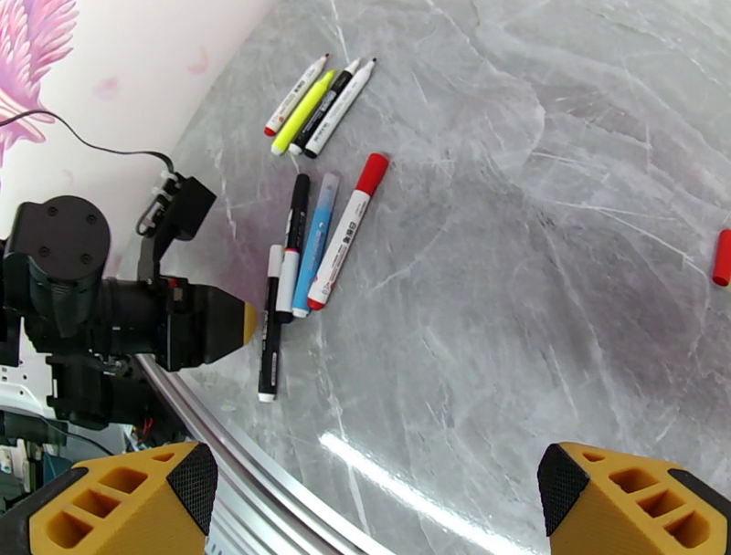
Does the yellow highlighter sit on the left-hand side of the gripper in this picture? Yes or no?
yes
how far should the hand go to the side and up or down to be in front of the red cap located at column 374, row 170
Answer in mm.
3 mm left, then 19 mm up
on the wrist cam picture how far up or down is the yellow highlighter from where the fingers aim
Answer in mm.
86 mm up
If the end effector travels 490 mm straight along where it's pointed, does it stop short of the red cap located at column 374, row 170? Yes or no?
no
Determine if the end effector, advanced 200 mm along its pointing direction, would still be short of the yellow highlighter. Yes or no?
yes
